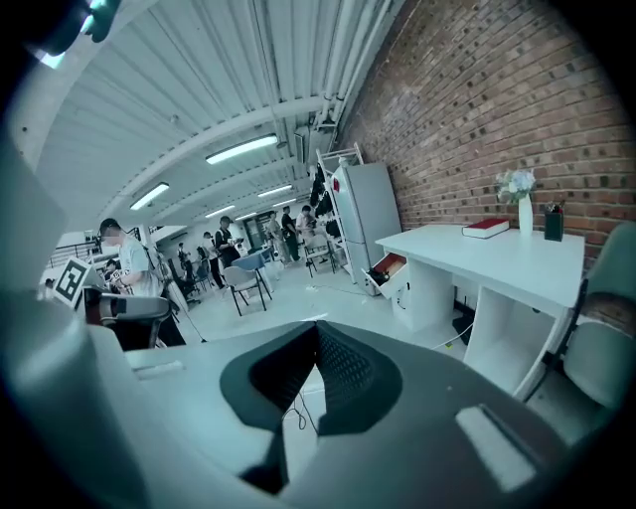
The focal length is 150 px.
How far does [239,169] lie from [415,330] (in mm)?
4578

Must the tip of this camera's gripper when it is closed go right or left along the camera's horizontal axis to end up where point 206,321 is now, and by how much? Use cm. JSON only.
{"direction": "left", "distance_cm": 197.2}

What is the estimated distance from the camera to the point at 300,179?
448.2 cm

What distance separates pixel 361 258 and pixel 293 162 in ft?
10.839

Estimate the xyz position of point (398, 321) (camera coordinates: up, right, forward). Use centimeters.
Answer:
(-66.0, 73.8, 120.1)

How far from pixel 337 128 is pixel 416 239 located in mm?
2542

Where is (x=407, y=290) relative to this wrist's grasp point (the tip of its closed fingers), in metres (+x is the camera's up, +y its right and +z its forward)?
(-0.242, 0.646, 0.852)

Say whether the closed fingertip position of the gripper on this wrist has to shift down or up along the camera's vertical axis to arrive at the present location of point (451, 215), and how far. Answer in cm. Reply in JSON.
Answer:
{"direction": "up", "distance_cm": 32.6}

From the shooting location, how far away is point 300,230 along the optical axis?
12.043 feet

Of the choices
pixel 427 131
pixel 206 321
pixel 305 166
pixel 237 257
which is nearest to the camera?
pixel 427 131

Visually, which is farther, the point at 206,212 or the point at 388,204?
the point at 206,212

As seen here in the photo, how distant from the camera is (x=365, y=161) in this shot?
1.985 m

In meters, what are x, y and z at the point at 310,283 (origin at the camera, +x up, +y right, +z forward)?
(-0.627, -0.142, 2.697)

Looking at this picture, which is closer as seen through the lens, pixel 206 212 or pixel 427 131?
pixel 427 131

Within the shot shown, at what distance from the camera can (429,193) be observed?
1.104 metres

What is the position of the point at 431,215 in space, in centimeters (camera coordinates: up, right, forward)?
(31.2, 103.3, 116.1)

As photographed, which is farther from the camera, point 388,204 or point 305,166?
point 305,166

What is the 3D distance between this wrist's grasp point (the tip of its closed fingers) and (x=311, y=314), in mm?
1764

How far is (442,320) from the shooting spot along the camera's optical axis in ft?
3.310

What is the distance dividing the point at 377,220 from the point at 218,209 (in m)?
4.791

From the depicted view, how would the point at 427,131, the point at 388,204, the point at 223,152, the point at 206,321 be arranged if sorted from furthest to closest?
the point at 206,321 → the point at 223,152 → the point at 388,204 → the point at 427,131

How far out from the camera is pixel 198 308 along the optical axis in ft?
9.045

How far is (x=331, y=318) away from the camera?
5.065 feet

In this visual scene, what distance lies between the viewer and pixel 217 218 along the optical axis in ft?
14.033

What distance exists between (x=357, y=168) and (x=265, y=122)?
6.214ft

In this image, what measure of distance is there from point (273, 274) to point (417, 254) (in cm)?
366.7

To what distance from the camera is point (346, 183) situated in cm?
144.5
